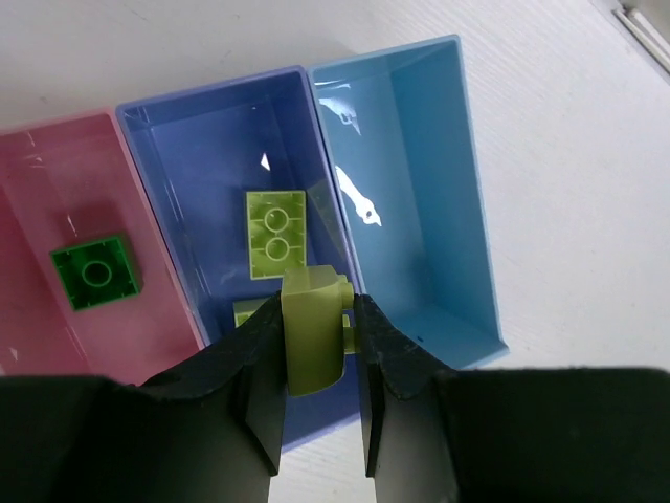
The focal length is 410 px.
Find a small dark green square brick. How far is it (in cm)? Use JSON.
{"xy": [96, 272], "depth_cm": 20.1}
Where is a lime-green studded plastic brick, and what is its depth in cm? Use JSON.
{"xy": [275, 214], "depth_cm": 22.3}
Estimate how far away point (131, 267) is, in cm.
20.6
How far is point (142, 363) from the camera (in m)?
0.237
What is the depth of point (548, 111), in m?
0.290
